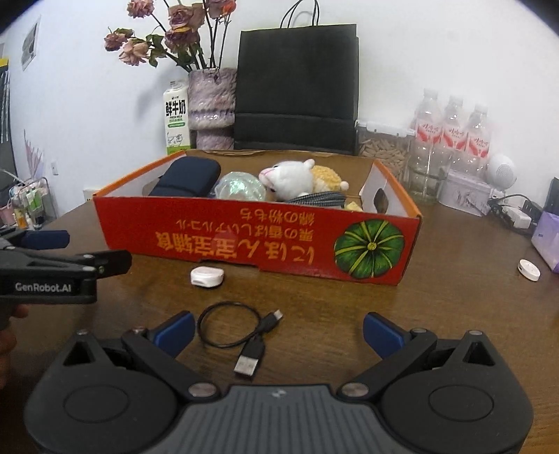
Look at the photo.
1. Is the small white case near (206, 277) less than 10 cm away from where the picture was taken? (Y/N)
N
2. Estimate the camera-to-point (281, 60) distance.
~41.4 cm
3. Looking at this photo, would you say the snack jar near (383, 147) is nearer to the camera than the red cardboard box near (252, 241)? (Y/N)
N
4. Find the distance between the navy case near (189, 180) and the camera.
~28.9 cm
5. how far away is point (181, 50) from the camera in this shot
~43.6 cm
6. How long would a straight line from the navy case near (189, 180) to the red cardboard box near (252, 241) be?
~13.4 cm
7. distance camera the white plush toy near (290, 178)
~27.8 cm
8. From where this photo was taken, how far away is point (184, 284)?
~22.1 cm
